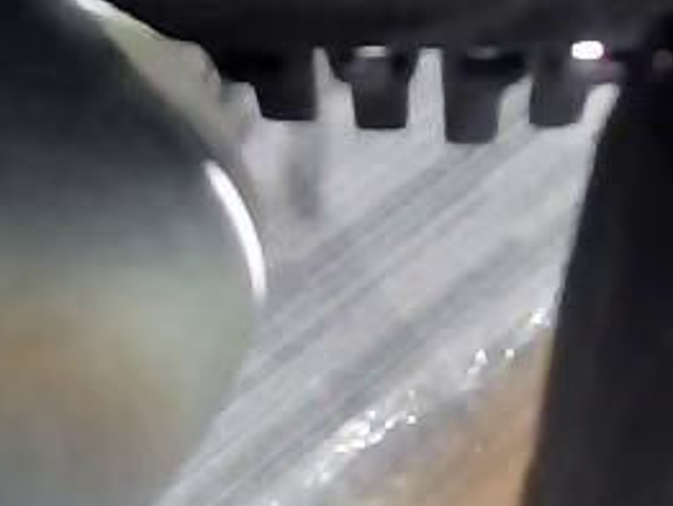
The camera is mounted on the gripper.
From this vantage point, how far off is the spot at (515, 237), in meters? 0.713 meters
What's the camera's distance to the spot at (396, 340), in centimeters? 71.4 centimeters
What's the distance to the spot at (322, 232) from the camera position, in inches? 26.7 inches
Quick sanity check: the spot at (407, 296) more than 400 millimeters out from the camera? yes
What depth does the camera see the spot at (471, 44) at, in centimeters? 6.0 centimeters
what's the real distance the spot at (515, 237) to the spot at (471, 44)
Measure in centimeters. 67.2 centimeters
